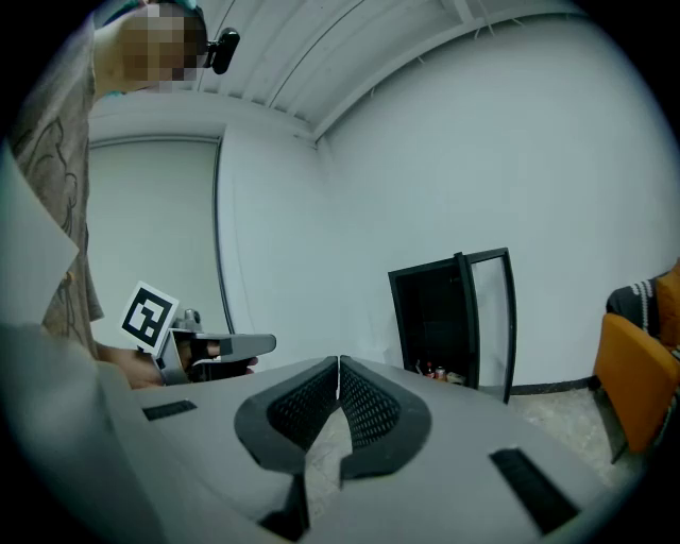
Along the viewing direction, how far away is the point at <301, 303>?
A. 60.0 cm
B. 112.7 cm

B. 112.7 cm

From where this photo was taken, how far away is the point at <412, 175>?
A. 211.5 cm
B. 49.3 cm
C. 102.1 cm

C. 102.1 cm

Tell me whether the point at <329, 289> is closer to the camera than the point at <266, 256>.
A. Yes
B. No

B. No

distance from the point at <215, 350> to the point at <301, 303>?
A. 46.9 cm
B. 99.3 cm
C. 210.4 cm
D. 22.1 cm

B. 99.3 cm

